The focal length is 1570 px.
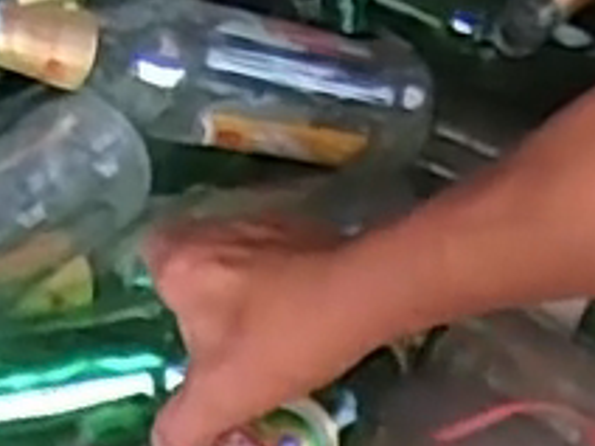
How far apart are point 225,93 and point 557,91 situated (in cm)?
20.0

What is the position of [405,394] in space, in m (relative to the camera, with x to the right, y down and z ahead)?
(0.054, 0.086, 0.819)

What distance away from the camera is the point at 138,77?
737 mm

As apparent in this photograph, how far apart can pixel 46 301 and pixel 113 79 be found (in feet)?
0.36

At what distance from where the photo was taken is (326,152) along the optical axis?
78.8 cm

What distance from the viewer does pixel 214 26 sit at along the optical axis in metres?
0.76

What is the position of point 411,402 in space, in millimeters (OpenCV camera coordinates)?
(56, 91, 818)

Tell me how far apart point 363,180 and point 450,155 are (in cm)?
7.8

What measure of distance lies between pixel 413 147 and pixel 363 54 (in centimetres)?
6.7

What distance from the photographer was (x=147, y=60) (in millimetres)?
723

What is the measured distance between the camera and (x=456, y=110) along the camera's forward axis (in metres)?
0.89

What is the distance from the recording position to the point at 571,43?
864 millimetres

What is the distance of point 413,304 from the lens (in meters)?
0.57

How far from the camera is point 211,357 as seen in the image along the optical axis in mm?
630

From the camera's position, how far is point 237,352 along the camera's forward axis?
62.1 cm

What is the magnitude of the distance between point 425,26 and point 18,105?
221 millimetres

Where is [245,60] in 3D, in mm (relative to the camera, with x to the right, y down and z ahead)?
(-25, -79, 765)
